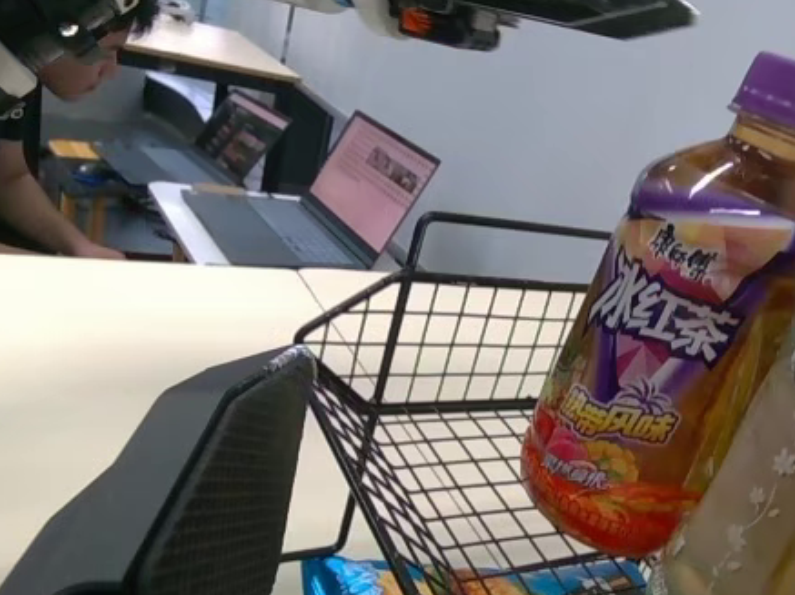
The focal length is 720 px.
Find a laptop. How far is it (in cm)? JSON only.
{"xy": [355, 191], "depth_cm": 123.2}
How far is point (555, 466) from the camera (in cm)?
21.7
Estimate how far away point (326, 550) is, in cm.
29.3
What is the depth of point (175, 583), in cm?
6.2
